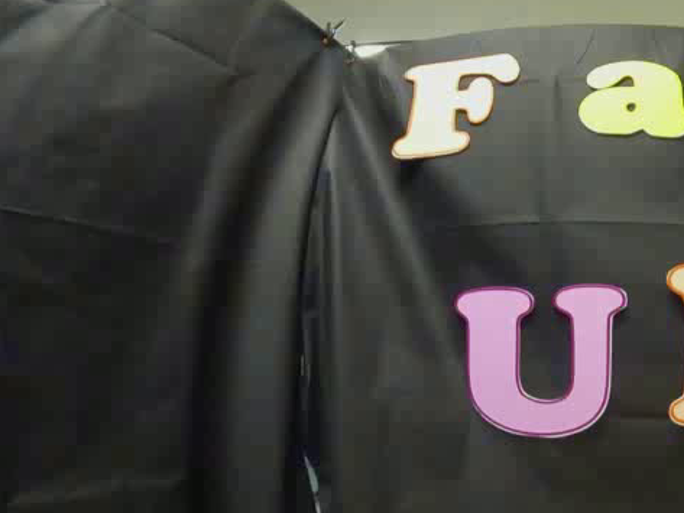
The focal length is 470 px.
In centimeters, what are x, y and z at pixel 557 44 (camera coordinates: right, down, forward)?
(41.7, -56.4, 85.3)

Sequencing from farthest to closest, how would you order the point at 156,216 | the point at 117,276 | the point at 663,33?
the point at 663,33, the point at 156,216, the point at 117,276

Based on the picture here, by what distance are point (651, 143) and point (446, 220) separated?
1.381ft

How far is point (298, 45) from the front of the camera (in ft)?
3.15

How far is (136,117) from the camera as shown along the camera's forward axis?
1.989 feet

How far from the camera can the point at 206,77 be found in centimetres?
73.1

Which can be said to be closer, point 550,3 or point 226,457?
point 226,457

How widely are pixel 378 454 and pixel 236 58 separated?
2.889 ft

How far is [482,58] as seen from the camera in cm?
94.4

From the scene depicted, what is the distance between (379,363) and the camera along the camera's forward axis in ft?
2.69

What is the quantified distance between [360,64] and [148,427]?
1029mm

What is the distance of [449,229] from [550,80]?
1.389ft

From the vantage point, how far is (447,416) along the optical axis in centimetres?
74.0

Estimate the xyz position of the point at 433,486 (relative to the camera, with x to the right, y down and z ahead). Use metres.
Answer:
(0.145, 0.463, 0.719)

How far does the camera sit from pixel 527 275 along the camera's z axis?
0.74 m

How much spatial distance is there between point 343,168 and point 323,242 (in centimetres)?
18.9

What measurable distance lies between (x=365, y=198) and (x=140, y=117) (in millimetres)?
481

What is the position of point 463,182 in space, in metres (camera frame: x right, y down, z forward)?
(0.225, -0.167, 0.868)

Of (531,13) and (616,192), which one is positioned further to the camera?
(531,13)

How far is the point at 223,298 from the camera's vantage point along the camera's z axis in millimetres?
758

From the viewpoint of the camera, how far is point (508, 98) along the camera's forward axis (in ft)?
2.87

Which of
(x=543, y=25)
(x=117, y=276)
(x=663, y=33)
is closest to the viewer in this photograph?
(x=117, y=276)

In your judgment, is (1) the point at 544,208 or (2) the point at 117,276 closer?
(2) the point at 117,276
